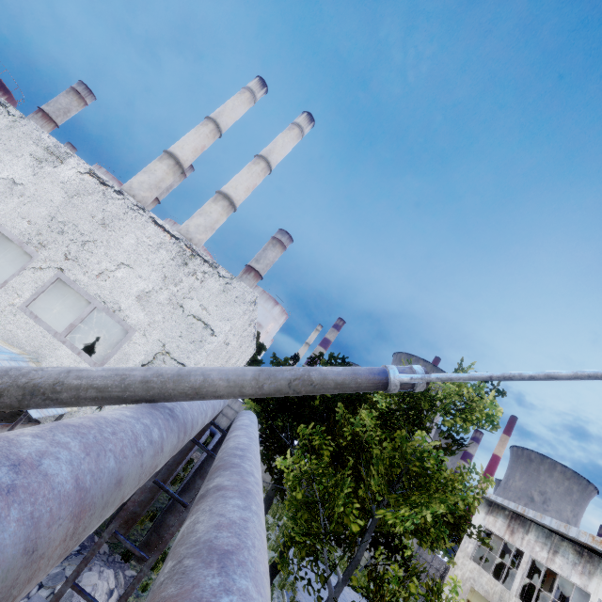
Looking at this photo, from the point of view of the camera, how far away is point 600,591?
15.8 metres

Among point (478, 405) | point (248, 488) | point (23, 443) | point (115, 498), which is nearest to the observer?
point (23, 443)

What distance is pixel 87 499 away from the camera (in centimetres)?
123

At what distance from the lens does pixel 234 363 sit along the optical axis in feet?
55.0

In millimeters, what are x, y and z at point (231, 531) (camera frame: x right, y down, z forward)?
(-368, 1229, 1603)

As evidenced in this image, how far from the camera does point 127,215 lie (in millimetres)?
8758

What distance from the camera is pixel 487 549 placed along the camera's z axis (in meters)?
22.2

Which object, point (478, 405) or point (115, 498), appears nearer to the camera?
point (115, 498)

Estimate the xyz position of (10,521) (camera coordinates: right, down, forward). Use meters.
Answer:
(-0.83, 0.63, 0.86)

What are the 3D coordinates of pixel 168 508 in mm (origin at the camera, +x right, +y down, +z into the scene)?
(-3332, 5230, 7590)

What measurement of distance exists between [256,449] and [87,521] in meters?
2.93

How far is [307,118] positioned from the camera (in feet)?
113

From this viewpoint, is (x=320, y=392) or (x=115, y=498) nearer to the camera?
(x=115, y=498)

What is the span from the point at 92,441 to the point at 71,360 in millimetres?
7877

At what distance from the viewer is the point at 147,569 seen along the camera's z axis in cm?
580

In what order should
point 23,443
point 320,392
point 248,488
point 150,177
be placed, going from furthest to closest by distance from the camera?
1. point 150,177
2. point 320,392
3. point 248,488
4. point 23,443

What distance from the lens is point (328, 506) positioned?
21.5 feet

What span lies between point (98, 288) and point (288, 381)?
25.1ft

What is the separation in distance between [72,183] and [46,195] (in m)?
0.75

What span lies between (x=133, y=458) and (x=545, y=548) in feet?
92.1

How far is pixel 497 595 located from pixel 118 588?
24328 millimetres

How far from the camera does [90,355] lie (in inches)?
592

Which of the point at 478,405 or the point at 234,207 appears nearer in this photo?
the point at 478,405
